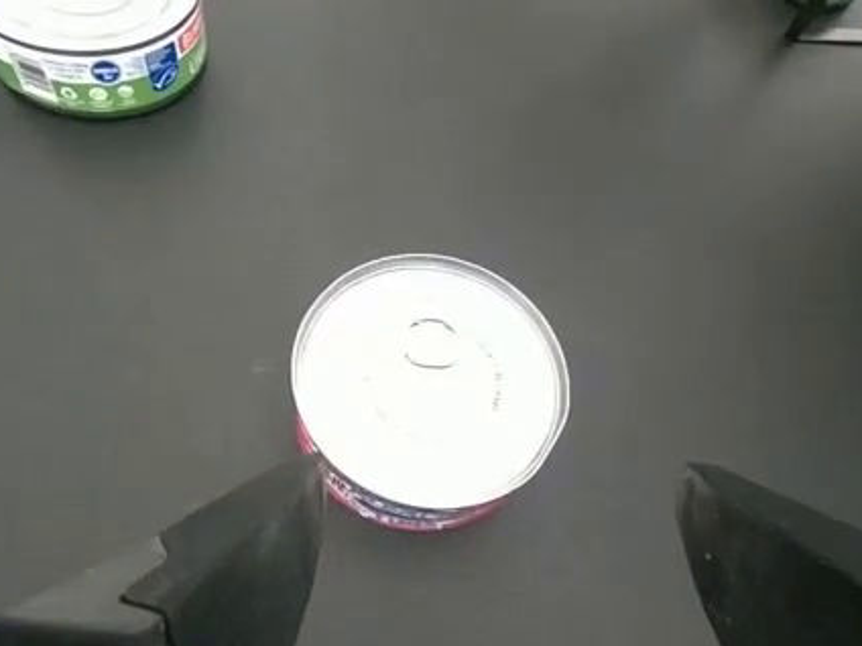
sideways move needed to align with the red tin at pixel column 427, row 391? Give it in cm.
1.7 centimeters left

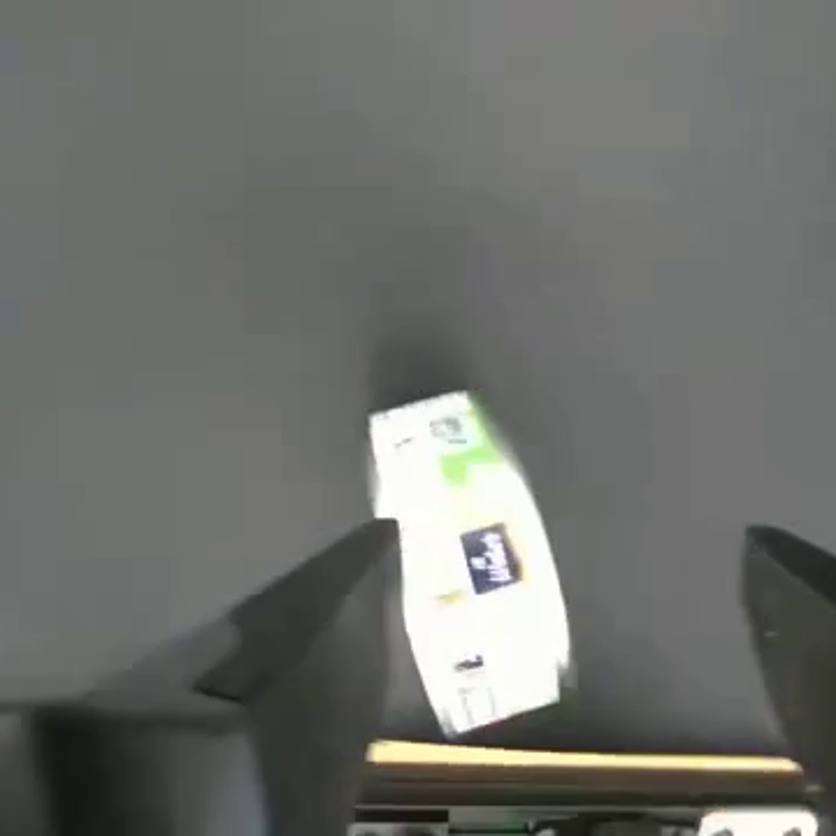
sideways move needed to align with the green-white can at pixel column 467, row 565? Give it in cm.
1.9 centimeters left

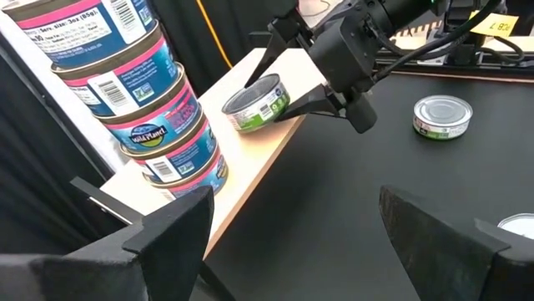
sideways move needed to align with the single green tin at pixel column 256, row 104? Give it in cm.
2.5 centimeters left

